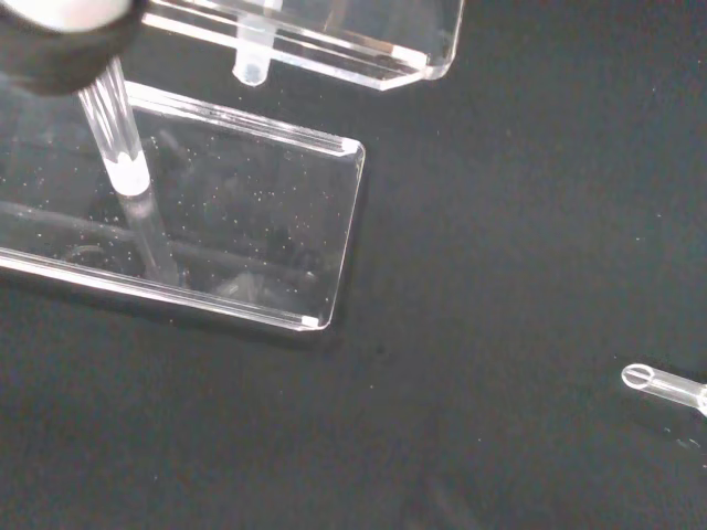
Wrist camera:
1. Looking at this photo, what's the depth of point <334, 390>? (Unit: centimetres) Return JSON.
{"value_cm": 29.0}
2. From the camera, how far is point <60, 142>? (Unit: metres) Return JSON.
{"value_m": 0.306}
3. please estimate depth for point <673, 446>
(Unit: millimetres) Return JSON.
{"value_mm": 307}
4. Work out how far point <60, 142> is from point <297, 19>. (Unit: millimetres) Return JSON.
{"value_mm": 207}
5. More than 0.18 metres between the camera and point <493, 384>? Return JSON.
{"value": true}
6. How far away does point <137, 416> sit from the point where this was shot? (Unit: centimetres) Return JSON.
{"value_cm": 27.4}
